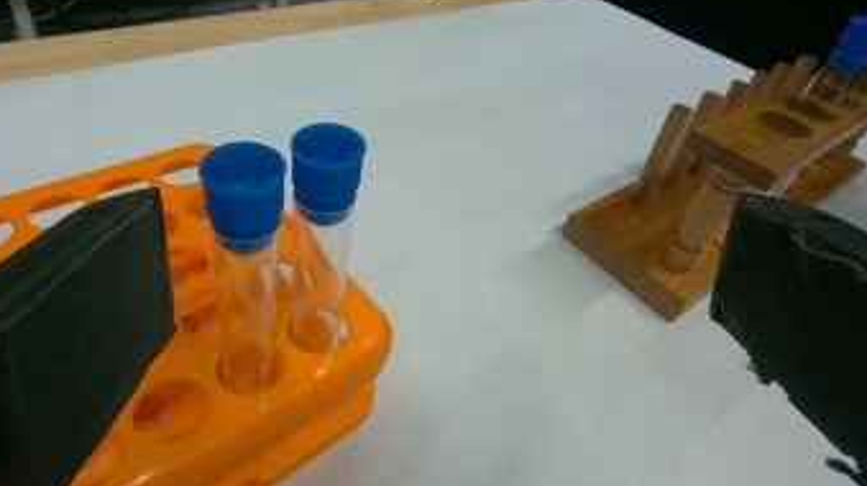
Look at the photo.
whats closer to the camera the blue-capped tube @ 326,144 or the wooden tube rack @ 760,141
The blue-capped tube.
Say which is nearer to the lens: the blue cap @ 244,167 or the orange rack @ 203,438.
The blue cap.
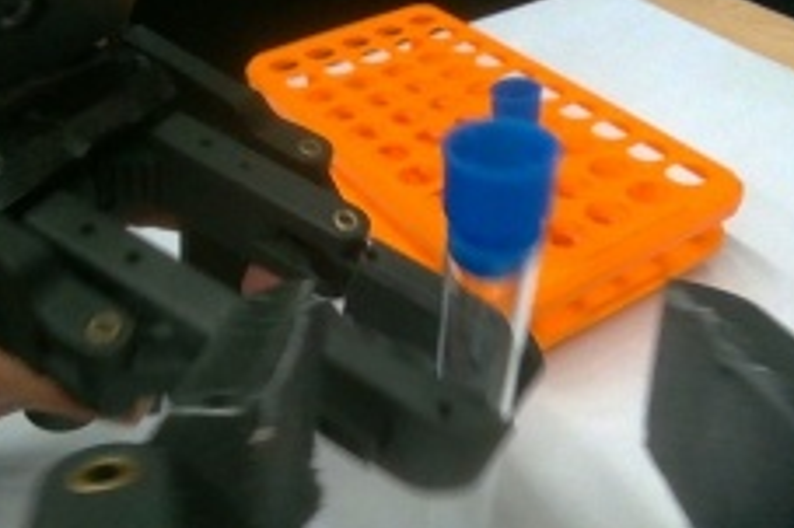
whats closer to the camera the blue cap @ 498,152 or the orange rack
The blue cap.
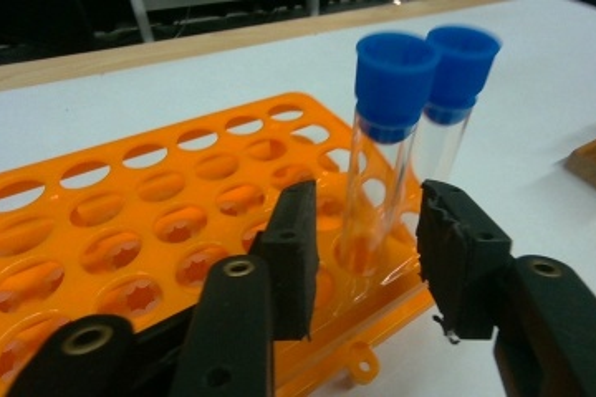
whats closer to the camera the orange rack or the blue cap @ 396,108
The blue cap.
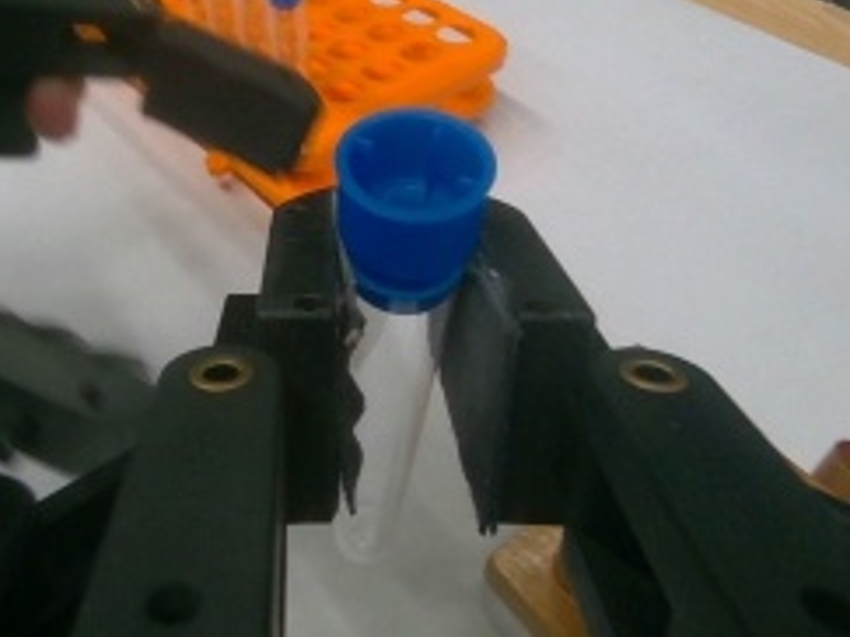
whats closer to the camera the orange rack or the blue cap @ 414,155
The blue cap.
